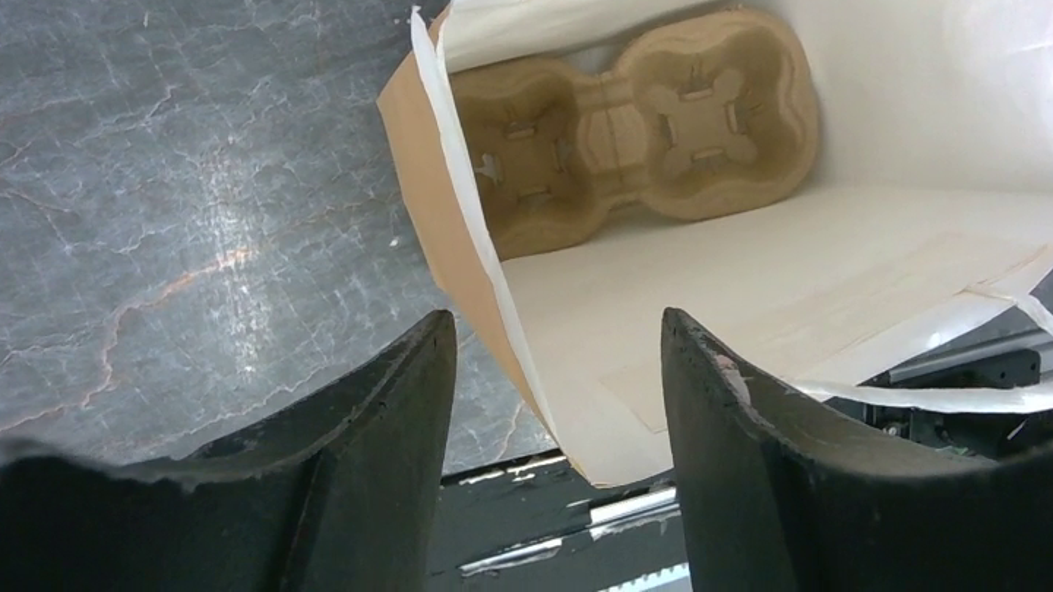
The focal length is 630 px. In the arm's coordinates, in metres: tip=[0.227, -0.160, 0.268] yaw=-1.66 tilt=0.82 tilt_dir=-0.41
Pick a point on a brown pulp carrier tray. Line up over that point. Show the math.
Brown pulp carrier tray: pixel (680, 132)
Spot straight below the gripper: (425, 227)
Gap right in the picture ≈ 0.133 m
Gap up in the picture ≈ 0.056 m
Picture right, in the arm's axes = (cos(yaw), sin(yaw)) = (cos(-1.66), sin(-1.66)) = (-0.089, -0.996)
Picture up, in the arm's axes = (-sin(yaw), cos(yaw)) = (0.996, -0.089)
Move = gap right × picture right + gap up × picture up = 0.133 × (-0.089, -0.996) + 0.056 × (0.996, -0.089) = (0.044, -0.137) m
New position = tip + move = (0.227, -0.160) + (0.044, -0.137) = (0.271, -0.297) m
Length of the move = √(0.044² + (-0.137)²) = 0.144 m
Lined up before the move (within 0.02 m)? 0.144 ≥ 0.02, so no
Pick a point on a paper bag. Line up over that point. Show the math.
Paper bag: pixel (974, 3)
Spot straight below the gripper: (425, 227)
Gap right in the picture ≈ 0.204 m
Gap up in the picture ≈ 0.105 m
Picture right, in the arm's axes = (cos(yaw), sin(yaw)) = (cos(-1.66), sin(-1.66)) = (-0.089, -0.996)
Picture up, in the arm's axes = (-sin(yaw), cos(yaw)) = (0.996, -0.089)
Move = gap right × picture right + gap up × picture up = 0.204 × (-0.089, -0.996) + 0.105 × (0.996, -0.089) = (0.086, -0.213) m
New position = tip + move = (0.227, -0.160) + (0.086, -0.213) = (0.313, -0.373) m
Length of the move = √(0.086² + (-0.213)²) = 0.230 m
Lined up before the move (within 0.02 m)? 0.230 ≥ 0.02, so no
